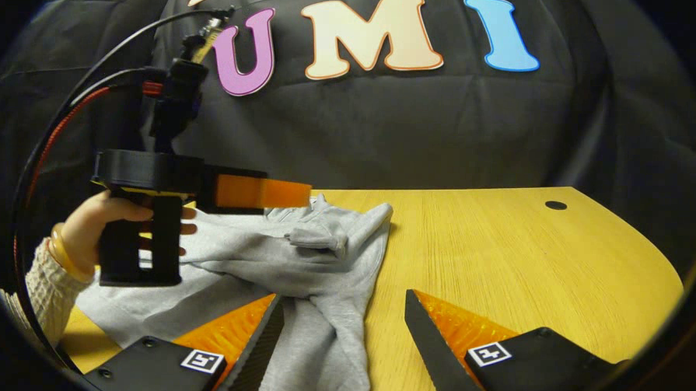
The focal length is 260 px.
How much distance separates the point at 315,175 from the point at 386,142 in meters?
0.229

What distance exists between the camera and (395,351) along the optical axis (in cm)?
18.0

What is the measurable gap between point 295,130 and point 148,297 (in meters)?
0.592

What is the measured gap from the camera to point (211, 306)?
237 millimetres

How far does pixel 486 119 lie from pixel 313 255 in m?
0.554

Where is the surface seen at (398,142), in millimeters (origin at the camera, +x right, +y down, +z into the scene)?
(131, -154, 618)

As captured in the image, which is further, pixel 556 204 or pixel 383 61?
pixel 383 61

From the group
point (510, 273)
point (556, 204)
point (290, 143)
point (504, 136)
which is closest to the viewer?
point (510, 273)

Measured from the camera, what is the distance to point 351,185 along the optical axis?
27.23 inches

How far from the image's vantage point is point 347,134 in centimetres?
64.2

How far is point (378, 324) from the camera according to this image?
0.219 m

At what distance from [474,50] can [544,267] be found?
59.5cm

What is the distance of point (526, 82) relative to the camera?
469 mm

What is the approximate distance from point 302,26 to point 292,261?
70.2 cm

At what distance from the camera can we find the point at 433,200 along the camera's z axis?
551 mm

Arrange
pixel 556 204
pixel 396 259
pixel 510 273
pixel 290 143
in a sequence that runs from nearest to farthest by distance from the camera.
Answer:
1. pixel 510 273
2. pixel 396 259
3. pixel 556 204
4. pixel 290 143

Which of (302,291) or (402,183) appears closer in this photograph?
(302,291)

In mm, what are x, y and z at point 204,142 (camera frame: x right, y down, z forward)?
(-516, -211, 764)

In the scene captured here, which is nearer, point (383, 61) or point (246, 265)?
point (246, 265)

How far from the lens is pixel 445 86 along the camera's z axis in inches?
21.12

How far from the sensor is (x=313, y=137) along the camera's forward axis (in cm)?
66.5

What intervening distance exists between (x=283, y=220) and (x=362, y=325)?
32.0 centimetres

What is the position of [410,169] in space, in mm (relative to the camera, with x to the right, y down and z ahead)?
(166, -78, 635)
